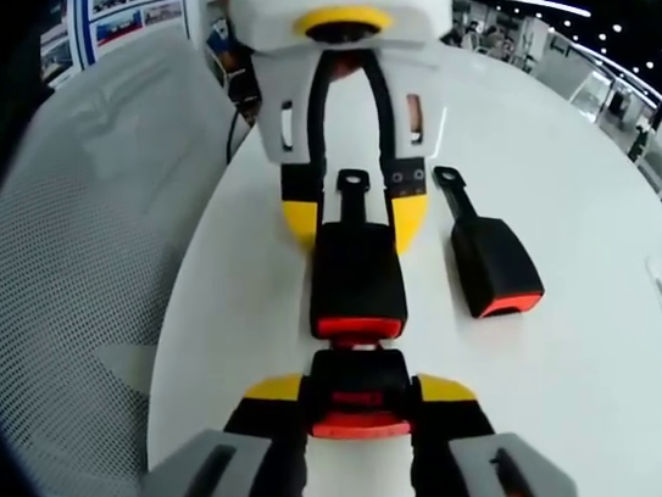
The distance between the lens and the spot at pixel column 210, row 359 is 137 mm.
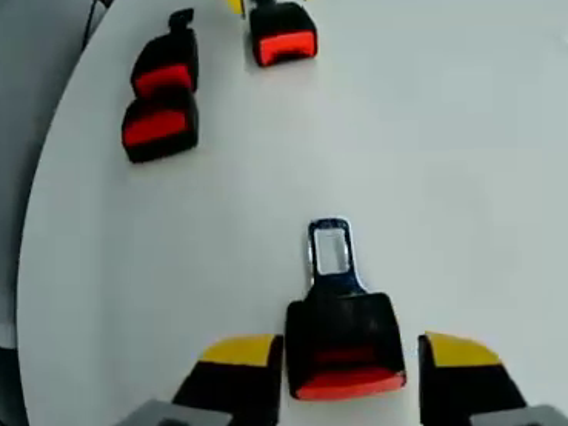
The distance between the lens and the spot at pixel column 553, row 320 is 131 mm.
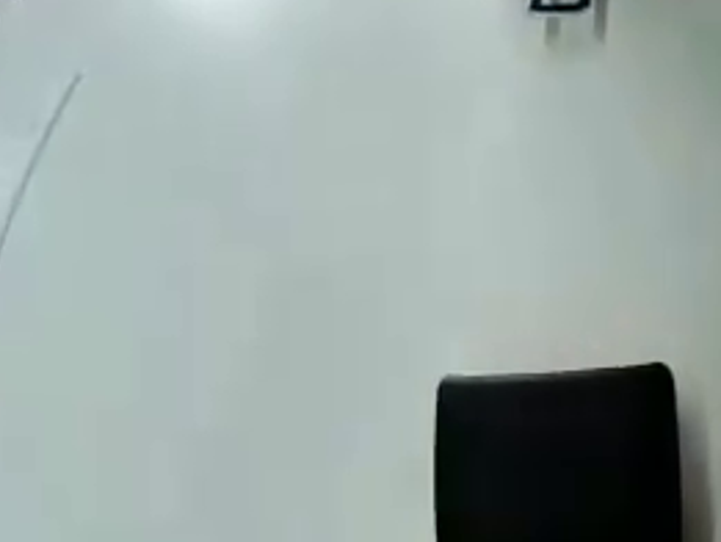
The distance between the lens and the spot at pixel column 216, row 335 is 195 mm.
